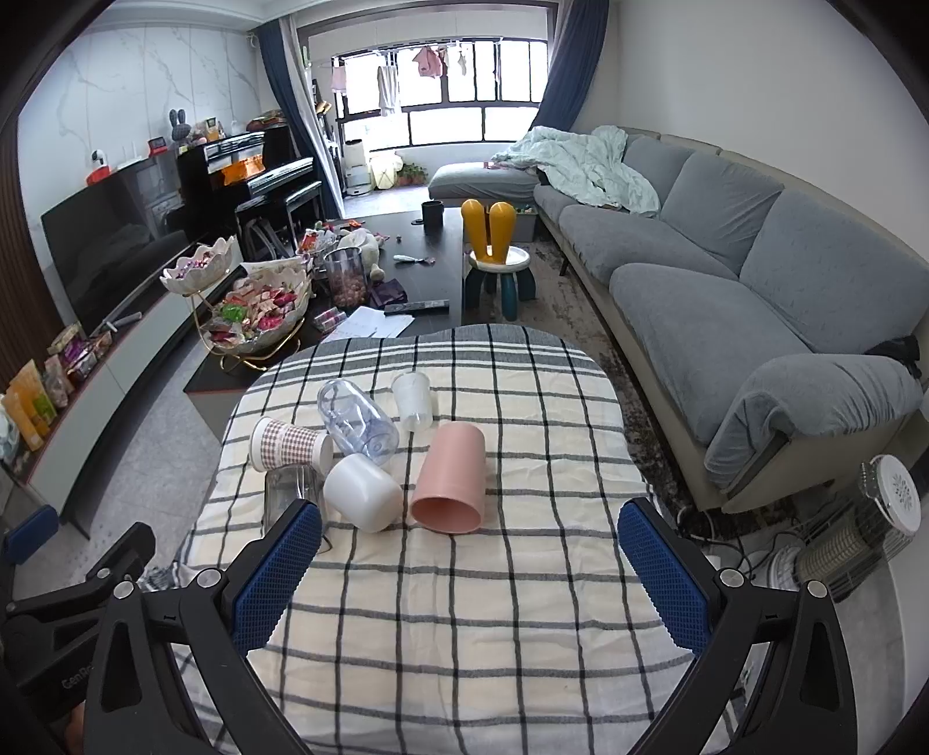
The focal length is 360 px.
Input: What is the longest dimension of the pink cup near (443, 488)?
A. 55 mm B. 120 mm
Output: B
Input: I'd like to know the distance between the pink cup near (443, 488) and the white cup near (359, 488).
A. 180 mm B. 85 mm
Output: B
Input: Give the depth of the white cup near (359, 488) relative to the camera.
A. 333 mm B. 217 mm
Output: A
Input: I'm about to grab the pink cup near (443, 488). How wide is it?
A. 233 mm B. 64 mm C. 122 mm
Output: B
Input: Quick one: depth of the checked cloth?
A. 276 mm B. 140 mm
Output: A
Input: Tell me the distance between the camera and the paper cup near (278, 444).
A. 177 mm B. 84 mm C. 40 mm D. 372 mm
Output: D
